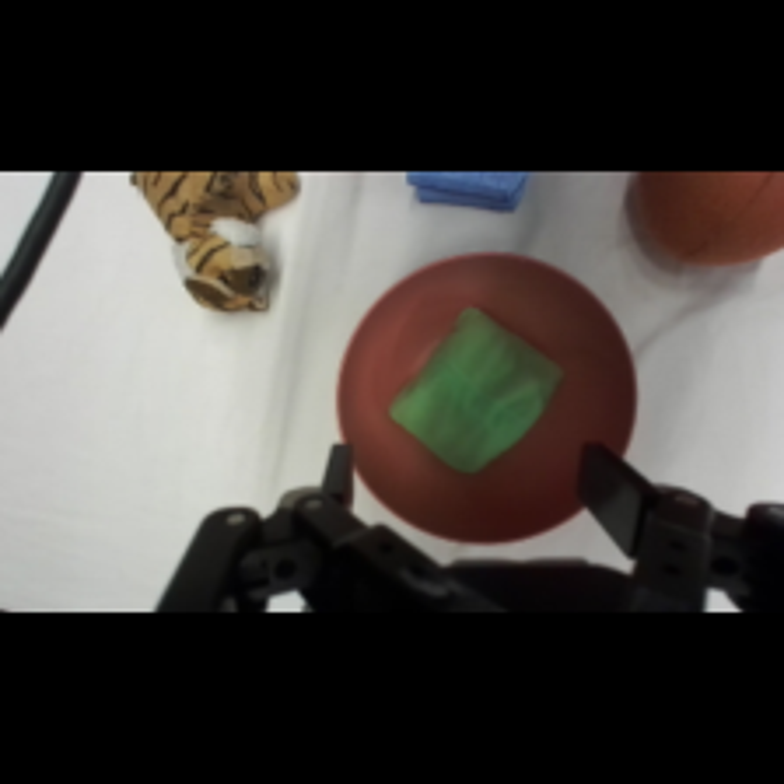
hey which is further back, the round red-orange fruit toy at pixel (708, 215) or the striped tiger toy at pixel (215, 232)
The striped tiger toy.
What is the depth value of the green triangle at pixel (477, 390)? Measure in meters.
About 0.294 meters.
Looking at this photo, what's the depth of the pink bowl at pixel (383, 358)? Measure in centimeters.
About 29.1 centimeters.
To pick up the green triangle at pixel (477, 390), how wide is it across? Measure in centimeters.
About 8.3 centimeters.
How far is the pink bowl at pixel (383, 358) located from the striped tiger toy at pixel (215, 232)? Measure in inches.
About 5.3 inches.
